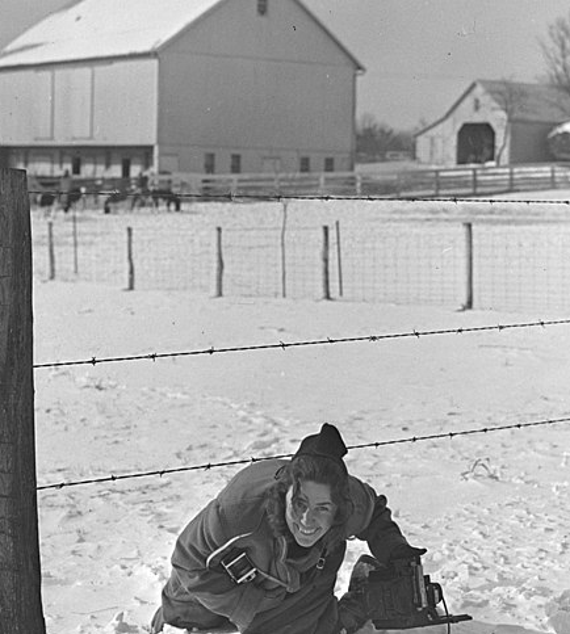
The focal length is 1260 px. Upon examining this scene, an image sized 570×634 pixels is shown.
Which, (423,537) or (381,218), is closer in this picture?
(423,537)

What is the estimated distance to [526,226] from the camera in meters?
25.9

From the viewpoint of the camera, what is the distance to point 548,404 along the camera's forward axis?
9344mm

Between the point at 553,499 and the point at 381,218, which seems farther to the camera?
the point at 381,218

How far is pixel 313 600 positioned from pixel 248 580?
0.27 m

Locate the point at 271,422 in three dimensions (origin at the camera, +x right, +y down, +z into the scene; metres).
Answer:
(-0.09, 0.72, 8.63)

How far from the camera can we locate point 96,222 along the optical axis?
3069 cm

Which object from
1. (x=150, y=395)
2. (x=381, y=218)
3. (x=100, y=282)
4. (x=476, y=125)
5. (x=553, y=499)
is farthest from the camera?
(x=476, y=125)

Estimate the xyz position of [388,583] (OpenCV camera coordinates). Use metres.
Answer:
(0.37, 0.96, 4.54)

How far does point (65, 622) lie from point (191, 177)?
37672 mm

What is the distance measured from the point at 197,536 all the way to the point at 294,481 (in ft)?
1.50

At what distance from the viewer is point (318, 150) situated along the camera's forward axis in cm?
4905

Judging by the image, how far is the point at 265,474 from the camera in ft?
14.4

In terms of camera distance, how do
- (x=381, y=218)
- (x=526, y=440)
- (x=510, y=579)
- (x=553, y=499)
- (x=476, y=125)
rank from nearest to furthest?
(x=510, y=579) < (x=553, y=499) < (x=526, y=440) < (x=381, y=218) < (x=476, y=125)

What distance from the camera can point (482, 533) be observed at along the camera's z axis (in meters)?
5.86

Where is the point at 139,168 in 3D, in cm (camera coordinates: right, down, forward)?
(-532, -544, 4622)

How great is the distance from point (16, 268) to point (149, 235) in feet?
74.8

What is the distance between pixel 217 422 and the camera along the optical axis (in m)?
8.63

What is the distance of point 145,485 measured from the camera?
6885 mm

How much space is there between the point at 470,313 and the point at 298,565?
34.6 ft

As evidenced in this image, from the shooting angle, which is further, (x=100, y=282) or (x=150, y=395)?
(x=100, y=282)

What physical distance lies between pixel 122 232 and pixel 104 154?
20426 millimetres

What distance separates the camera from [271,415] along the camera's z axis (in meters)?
8.86
